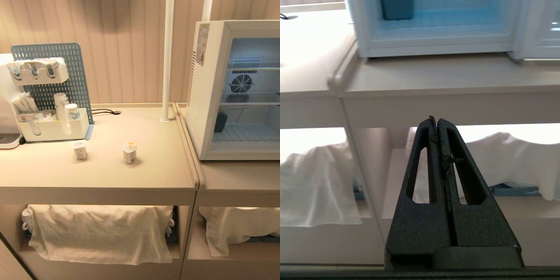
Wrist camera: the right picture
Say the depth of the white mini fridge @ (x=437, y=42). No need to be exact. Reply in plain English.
I'd estimate 23 inches.
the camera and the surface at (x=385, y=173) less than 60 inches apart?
yes
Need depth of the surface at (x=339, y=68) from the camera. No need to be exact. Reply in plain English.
About 21 inches.
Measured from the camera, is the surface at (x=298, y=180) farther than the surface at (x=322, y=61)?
yes
